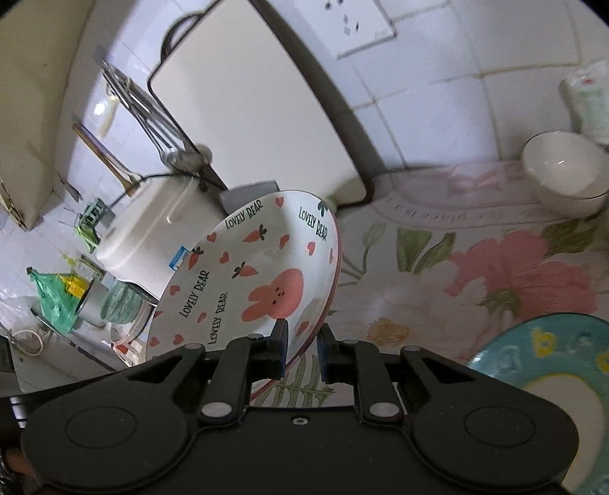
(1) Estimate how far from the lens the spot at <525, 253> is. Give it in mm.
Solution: 230
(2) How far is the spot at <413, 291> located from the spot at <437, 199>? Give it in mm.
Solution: 140
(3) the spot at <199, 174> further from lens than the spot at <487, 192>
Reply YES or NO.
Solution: YES
